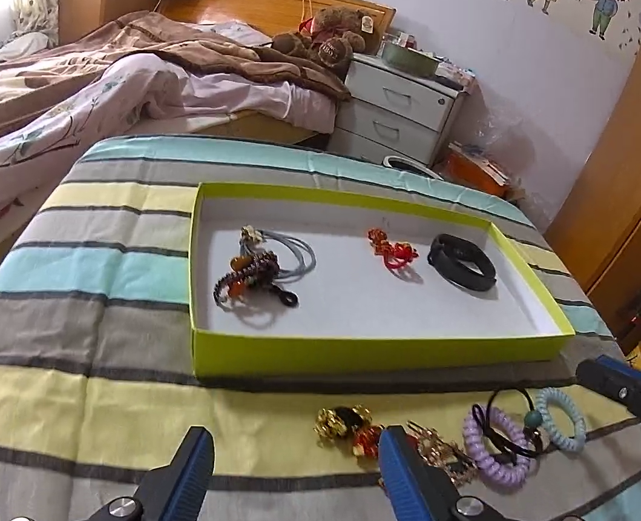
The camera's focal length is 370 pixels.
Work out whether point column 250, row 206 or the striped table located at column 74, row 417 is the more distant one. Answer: point column 250, row 206
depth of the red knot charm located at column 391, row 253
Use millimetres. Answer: 295
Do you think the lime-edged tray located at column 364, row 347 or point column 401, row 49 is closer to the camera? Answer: lime-edged tray located at column 364, row 347
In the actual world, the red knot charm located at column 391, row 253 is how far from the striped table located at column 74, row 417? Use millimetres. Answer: 247
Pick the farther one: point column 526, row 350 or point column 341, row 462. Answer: point column 526, row 350
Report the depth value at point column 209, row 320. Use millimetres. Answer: 203
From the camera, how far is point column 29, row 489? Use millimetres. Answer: 97
